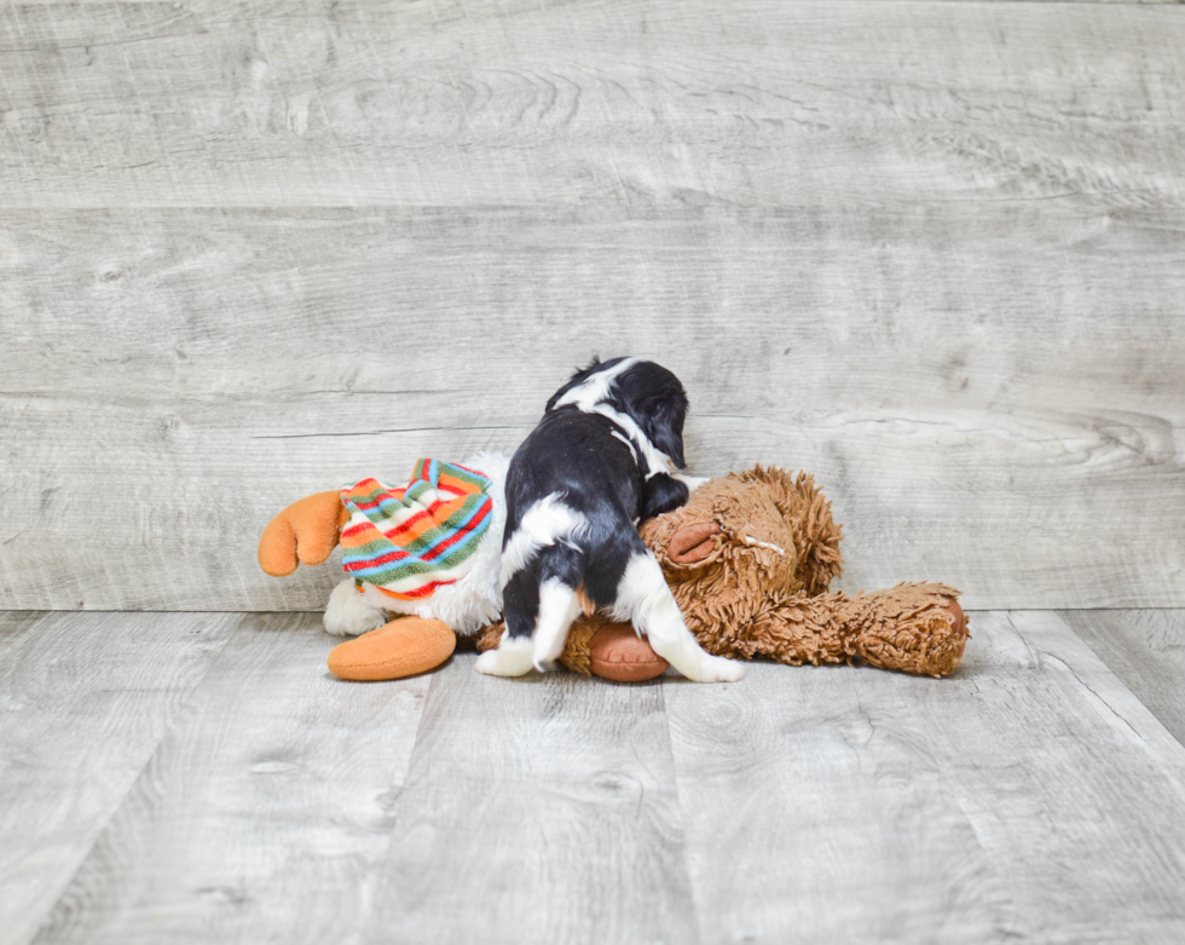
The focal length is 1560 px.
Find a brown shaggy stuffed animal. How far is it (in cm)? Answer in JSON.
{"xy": [772, 589], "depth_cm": 113.2}
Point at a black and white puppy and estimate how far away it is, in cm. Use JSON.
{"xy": [595, 520], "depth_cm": 106.0}
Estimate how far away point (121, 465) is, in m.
1.216
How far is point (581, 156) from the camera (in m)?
1.180
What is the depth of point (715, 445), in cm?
122.0
